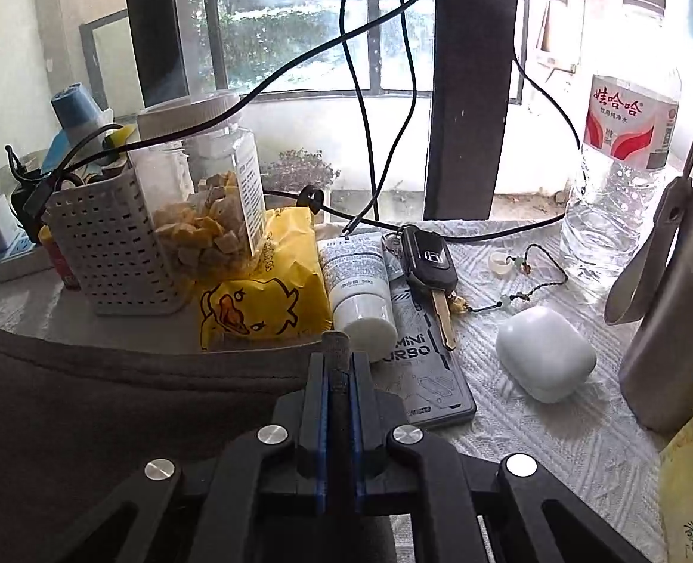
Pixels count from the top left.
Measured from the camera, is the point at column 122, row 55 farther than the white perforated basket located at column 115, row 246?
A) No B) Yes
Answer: B) Yes
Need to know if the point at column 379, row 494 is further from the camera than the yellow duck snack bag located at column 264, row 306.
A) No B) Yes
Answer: A) No
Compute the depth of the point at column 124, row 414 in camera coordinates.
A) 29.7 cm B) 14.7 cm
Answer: B) 14.7 cm
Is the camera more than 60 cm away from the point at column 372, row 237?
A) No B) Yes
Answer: A) No
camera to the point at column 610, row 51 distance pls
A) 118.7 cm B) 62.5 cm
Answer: A) 118.7 cm
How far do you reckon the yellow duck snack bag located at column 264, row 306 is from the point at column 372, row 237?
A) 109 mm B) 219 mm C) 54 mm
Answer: A) 109 mm
